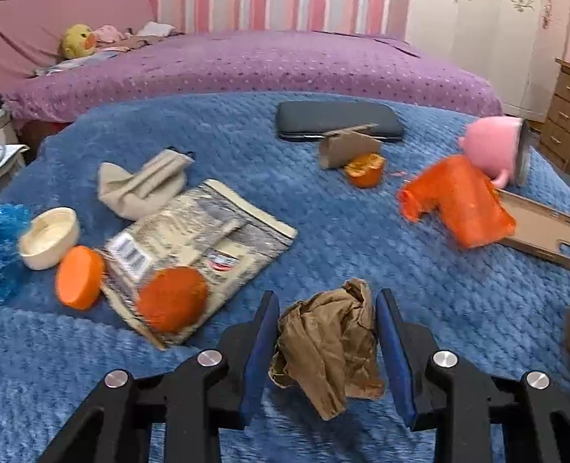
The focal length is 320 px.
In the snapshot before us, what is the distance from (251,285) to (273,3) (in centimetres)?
291.0

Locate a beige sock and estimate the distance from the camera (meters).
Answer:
(146, 184), 0.243 meters

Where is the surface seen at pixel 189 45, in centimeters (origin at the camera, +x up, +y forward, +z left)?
(94.8, 139.7, 52.5)

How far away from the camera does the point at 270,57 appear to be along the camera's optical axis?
95.4cm

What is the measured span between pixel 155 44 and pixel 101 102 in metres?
0.980

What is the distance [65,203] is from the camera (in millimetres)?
247

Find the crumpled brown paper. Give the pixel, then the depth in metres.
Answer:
(330, 345), 0.106 metres

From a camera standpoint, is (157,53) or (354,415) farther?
(157,53)

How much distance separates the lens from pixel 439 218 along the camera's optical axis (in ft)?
0.792

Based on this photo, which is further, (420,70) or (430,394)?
(420,70)

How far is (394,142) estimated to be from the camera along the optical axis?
35.3 centimetres

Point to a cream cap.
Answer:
(49, 239)

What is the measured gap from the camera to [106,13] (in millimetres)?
1646

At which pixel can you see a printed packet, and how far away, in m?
[203, 244], 0.204 m

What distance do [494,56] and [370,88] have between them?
192.0cm

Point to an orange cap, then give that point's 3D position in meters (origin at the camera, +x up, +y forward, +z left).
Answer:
(79, 276), at (-0.028, 0.163, 0.126)

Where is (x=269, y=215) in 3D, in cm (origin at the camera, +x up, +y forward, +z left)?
(1.2, 22.7, 1.1)

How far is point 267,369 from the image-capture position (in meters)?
0.091

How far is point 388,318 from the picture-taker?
96 mm

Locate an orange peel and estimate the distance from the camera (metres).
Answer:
[364, 170], 0.269 metres

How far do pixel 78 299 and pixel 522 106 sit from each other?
309.2 centimetres

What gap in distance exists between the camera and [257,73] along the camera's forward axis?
0.896 metres

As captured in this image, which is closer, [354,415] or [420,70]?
[354,415]
